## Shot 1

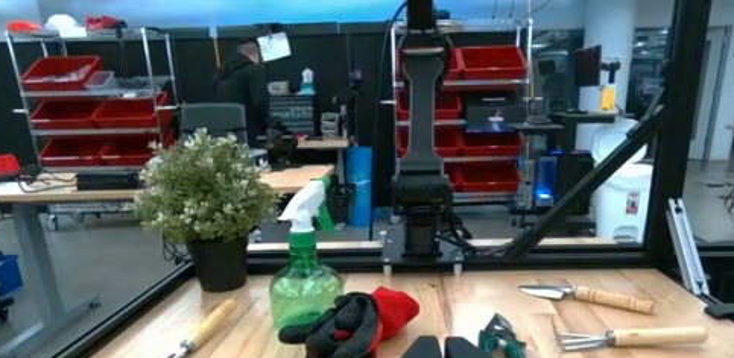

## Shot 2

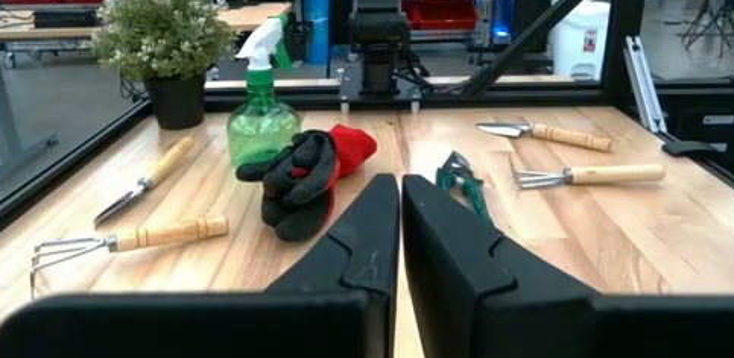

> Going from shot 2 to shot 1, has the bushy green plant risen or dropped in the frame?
dropped
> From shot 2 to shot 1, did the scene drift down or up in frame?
down
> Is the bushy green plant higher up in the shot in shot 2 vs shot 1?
yes
